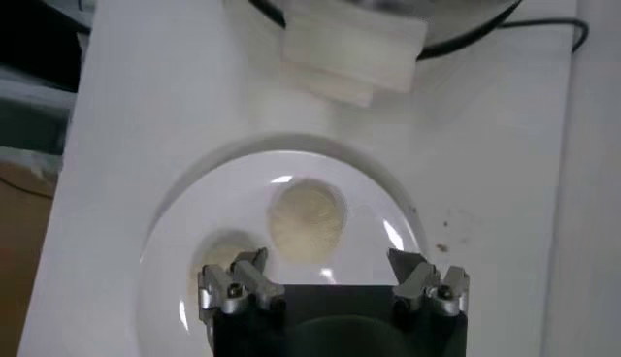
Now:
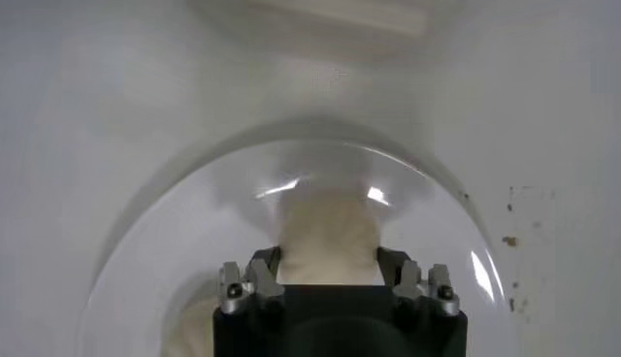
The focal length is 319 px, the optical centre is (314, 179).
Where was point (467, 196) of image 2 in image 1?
[414, 210]
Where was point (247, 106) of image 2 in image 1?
[266, 121]
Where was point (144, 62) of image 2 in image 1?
[201, 82]
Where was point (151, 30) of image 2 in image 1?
[210, 61]
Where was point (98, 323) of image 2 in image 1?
[145, 249]
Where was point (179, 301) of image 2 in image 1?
[198, 246]
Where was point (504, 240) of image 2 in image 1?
[437, 246]
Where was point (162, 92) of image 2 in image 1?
[210, 104]
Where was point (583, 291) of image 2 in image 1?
[492, 295]
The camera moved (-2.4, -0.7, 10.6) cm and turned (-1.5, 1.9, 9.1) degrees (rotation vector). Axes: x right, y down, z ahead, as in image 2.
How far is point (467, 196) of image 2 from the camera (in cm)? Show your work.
Match in image 1: (414, 210)
Lens distortion: small
Corrected for the turn = (414, 210) rotated by (1.5, -1.9, -9.1) degrees = (405, 186)
Shift in x = 405 − 467 = -62 px
Pixels from centre = 405 − 314 = 91 px
Depth = (focal length × move right − pixels from centre × move ahead) ÷ shift = (319 × (-2.4) − 91 × 10.6) ÷ (-62) = (-765.6 − 964.6) ÷ (-62) = -1730.2 ÷ (-62) = 27.9 cm
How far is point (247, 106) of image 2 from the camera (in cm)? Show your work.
Match in image 1: (266, 121)
Lens distortion: small
Corrected for the turn = (266, 121) rotated by (1.5, -1.9, -9.1) degrees = (246, 121)
Shift in y = 121 − 106 = 15 px
Pixels from centre = 121 − 179 = -58 px
Depth = (focal length × move down − pixels from centre × move ahead) ÷ shift = (319 × (-0.7) − (-58) × 10.6) ÷ 15 = (-223.3 − (-614.8)) ÷ 15 = 391.5 ÷ 15 = 26.1 cm
